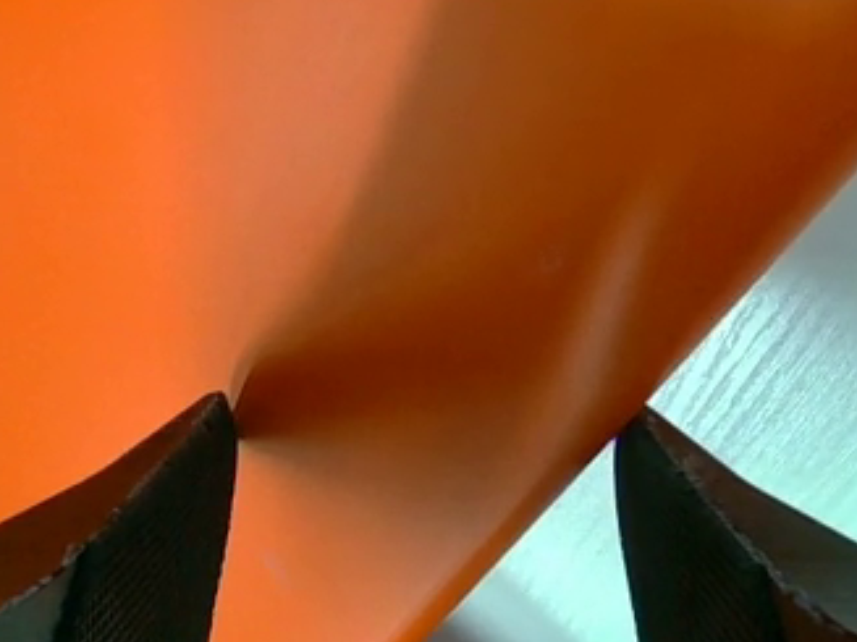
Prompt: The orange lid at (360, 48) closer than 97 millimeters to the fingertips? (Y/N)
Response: Y

